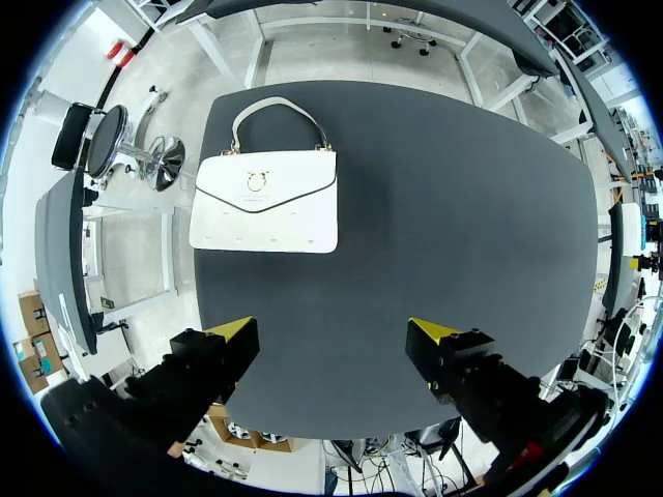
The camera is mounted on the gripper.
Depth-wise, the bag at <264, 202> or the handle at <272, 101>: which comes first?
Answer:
the bag
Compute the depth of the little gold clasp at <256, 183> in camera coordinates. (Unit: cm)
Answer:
approx. 25 cm
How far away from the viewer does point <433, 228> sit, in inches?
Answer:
approx. 12 in
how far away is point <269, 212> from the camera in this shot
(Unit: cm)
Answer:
approx. 25 cm
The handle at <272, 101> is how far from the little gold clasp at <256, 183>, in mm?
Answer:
approx. 171 mm
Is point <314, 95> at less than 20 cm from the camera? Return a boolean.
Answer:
false
